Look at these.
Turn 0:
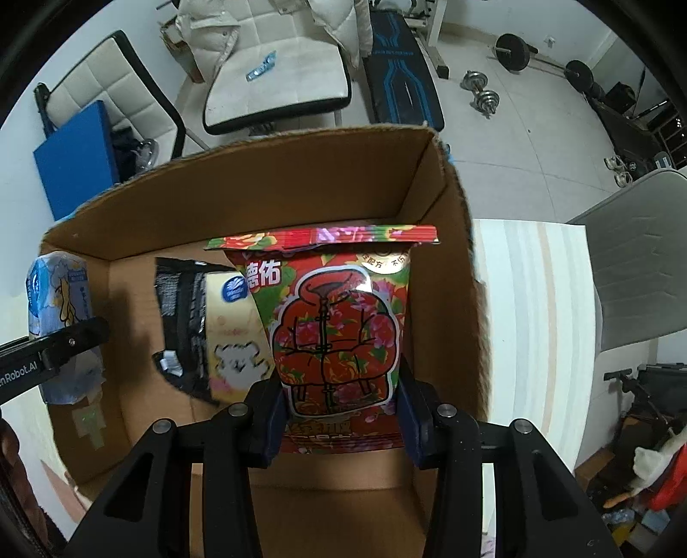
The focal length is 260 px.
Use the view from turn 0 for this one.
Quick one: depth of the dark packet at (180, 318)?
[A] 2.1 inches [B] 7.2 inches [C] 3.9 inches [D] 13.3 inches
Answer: [B] 7.2 inches
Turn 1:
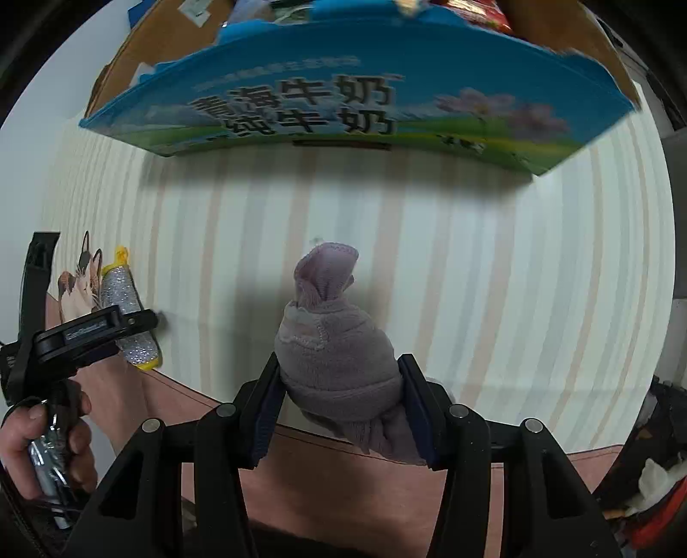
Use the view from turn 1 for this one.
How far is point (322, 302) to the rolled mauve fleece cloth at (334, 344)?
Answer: 0.6 inches
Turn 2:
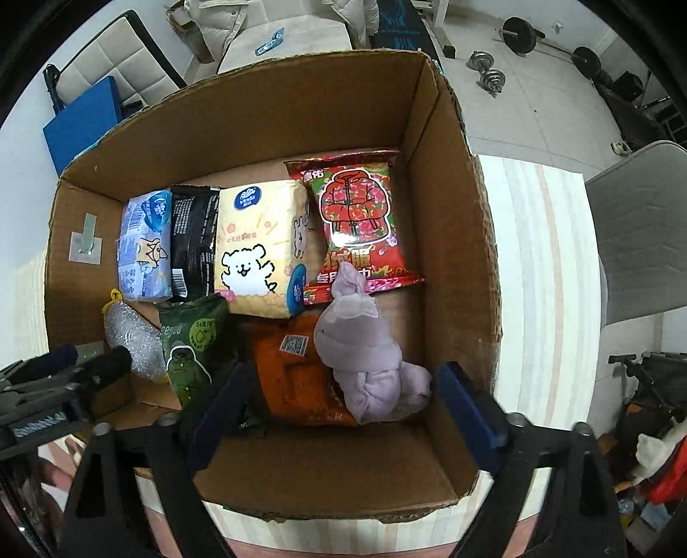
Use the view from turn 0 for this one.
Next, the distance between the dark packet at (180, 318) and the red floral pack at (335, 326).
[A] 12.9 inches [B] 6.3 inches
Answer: [B] 6.3 inches
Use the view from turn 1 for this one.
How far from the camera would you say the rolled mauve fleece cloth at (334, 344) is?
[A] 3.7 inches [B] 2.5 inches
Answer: [A] 3.7 inches
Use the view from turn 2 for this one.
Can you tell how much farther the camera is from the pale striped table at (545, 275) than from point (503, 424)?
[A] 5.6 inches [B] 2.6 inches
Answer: [A] 5.6 inches
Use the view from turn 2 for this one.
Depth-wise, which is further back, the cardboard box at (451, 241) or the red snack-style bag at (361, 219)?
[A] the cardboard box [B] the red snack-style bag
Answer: [B] the red snack-style bag
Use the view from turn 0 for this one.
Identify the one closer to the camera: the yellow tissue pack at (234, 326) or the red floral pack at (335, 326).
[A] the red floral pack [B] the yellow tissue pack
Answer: [A] the red floral pack
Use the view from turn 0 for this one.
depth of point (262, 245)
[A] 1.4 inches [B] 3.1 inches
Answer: [B] 3.1 inches
